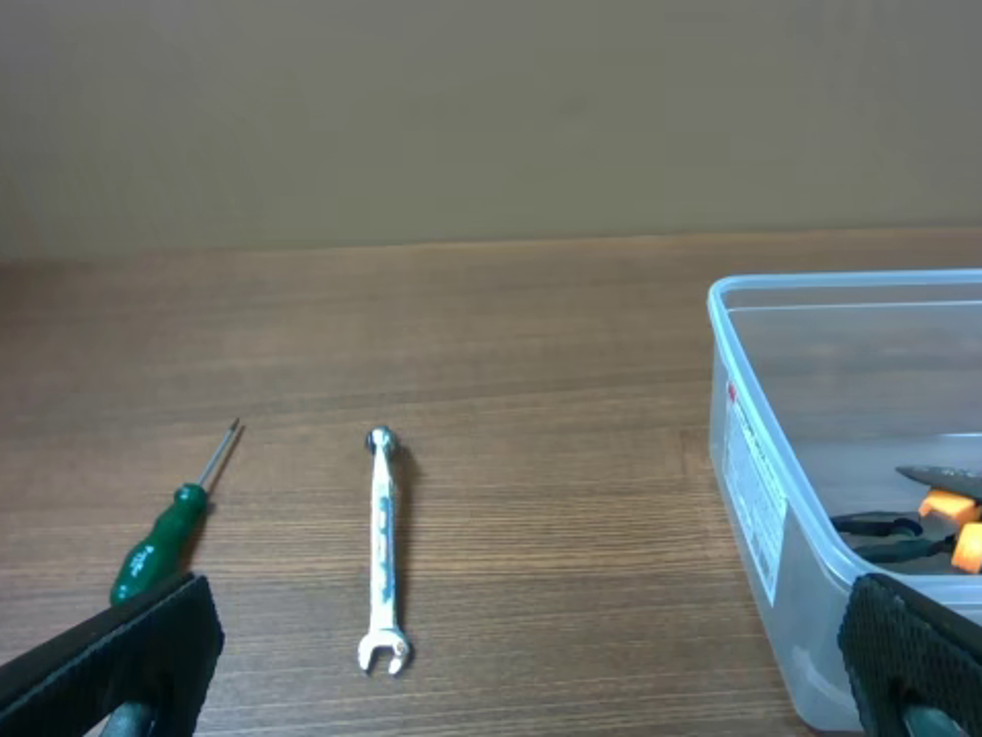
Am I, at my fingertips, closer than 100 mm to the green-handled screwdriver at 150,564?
No
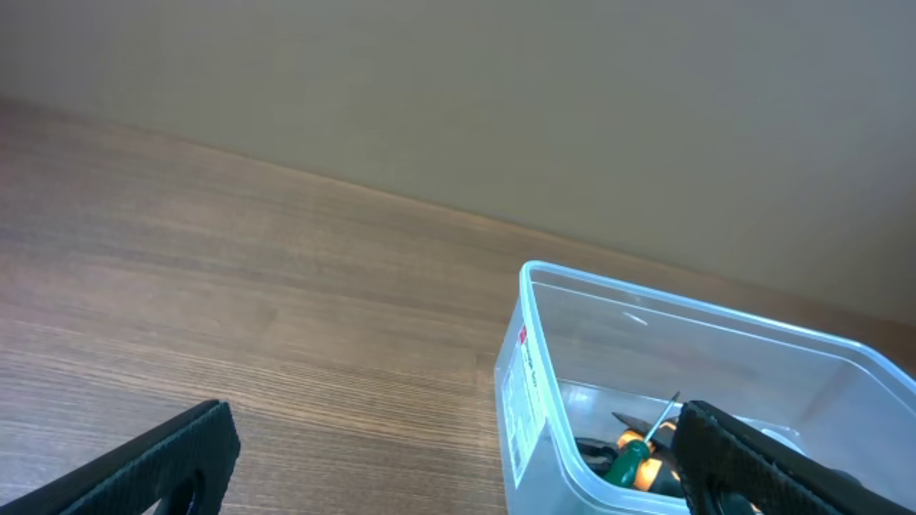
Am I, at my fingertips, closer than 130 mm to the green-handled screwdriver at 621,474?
No
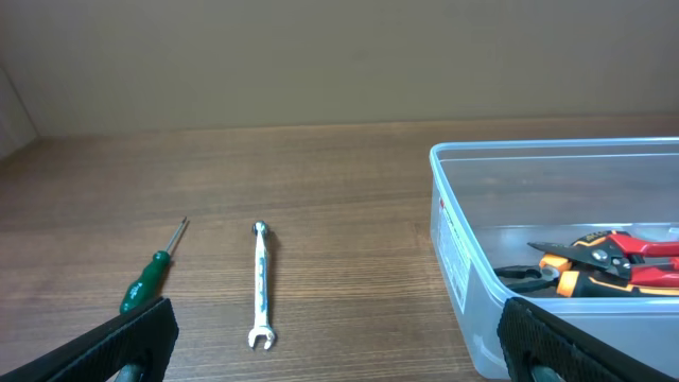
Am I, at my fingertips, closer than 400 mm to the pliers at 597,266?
Yes
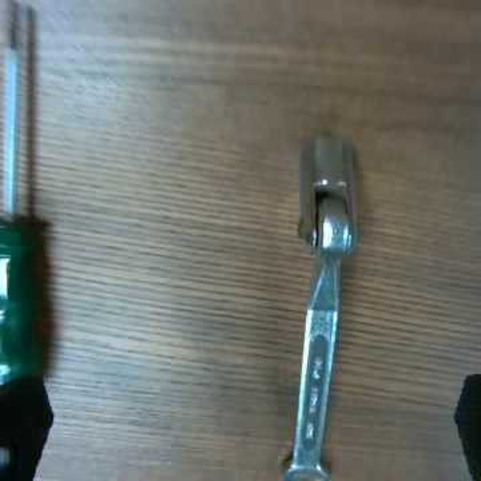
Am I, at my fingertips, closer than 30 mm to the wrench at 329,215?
No
